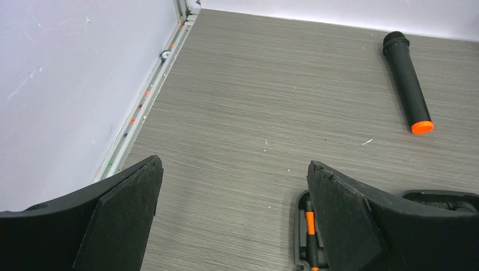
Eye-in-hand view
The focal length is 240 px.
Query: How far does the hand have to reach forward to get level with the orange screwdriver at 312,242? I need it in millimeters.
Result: Still 23 mm.
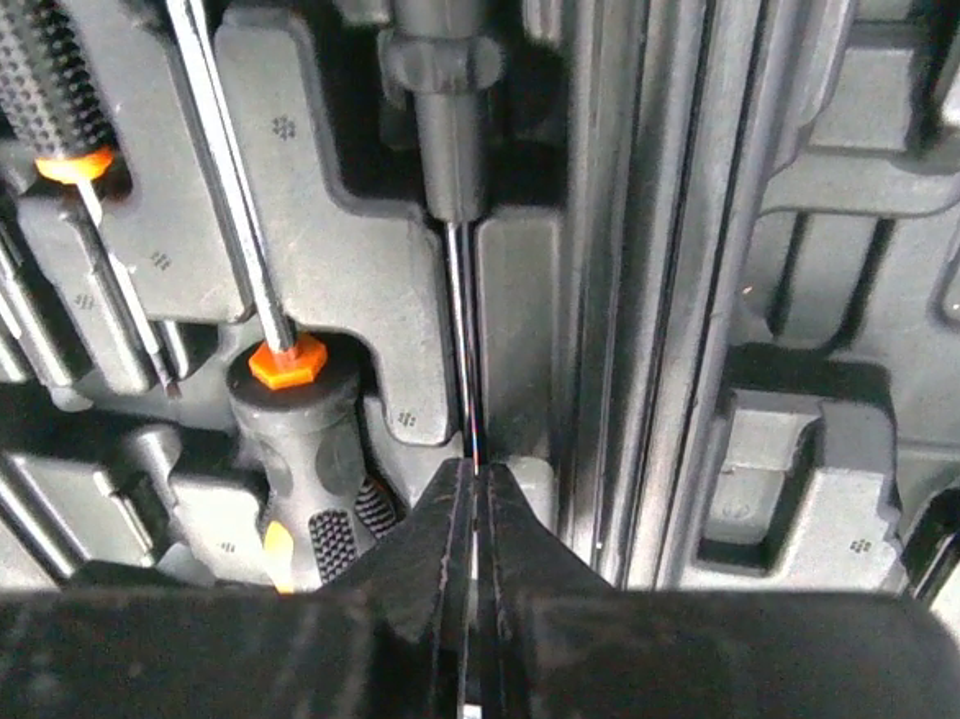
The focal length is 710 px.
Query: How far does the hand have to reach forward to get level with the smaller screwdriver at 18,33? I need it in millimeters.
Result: Still 7 mm.
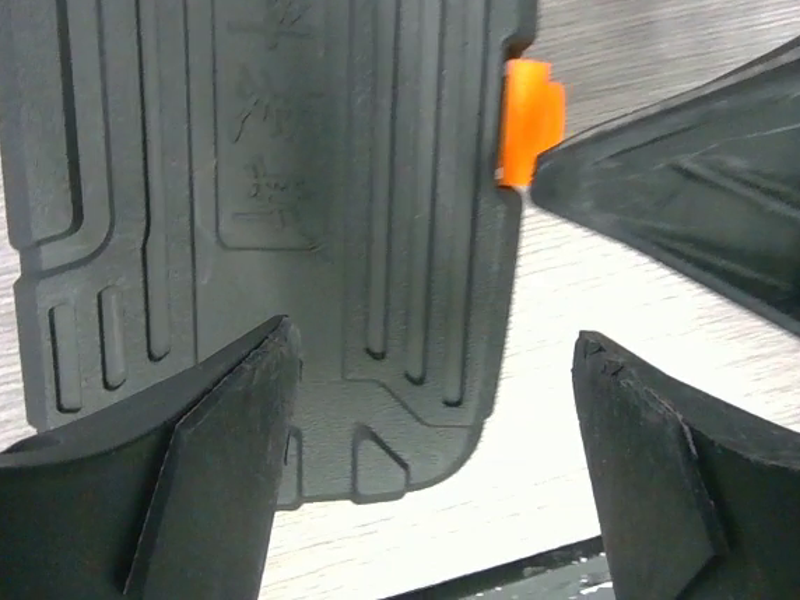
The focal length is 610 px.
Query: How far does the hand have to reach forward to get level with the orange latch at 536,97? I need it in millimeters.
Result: Still 66 mm.
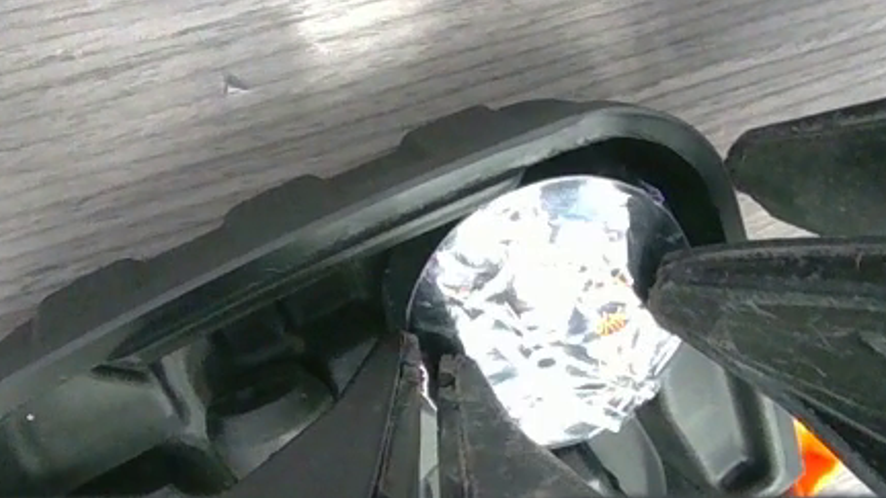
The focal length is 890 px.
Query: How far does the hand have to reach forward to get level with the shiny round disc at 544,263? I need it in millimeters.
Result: Still 10 mm.
